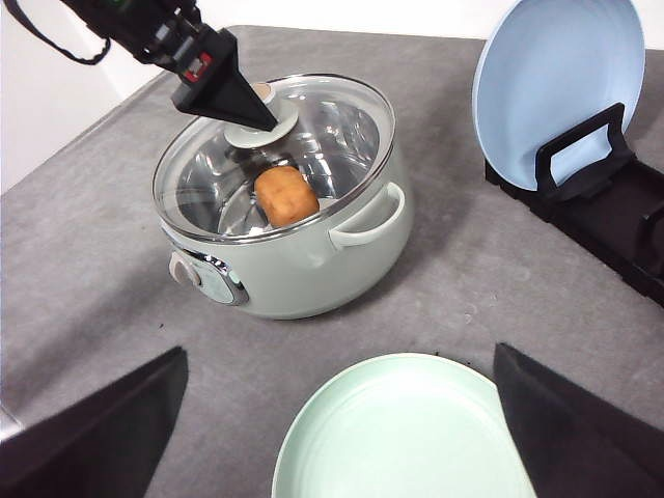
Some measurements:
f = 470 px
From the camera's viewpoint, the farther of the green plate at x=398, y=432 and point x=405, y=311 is point x=405, y=311.
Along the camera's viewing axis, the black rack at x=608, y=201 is 0.47 metres out.
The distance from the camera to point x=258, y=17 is 0.98 metres.
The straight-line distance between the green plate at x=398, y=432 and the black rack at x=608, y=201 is 0.31 metres.
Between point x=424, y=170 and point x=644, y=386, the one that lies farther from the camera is point x=424, y=170.
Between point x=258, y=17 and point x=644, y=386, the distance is 0.94 metres.
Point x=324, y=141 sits 0.52 metres from the camera.
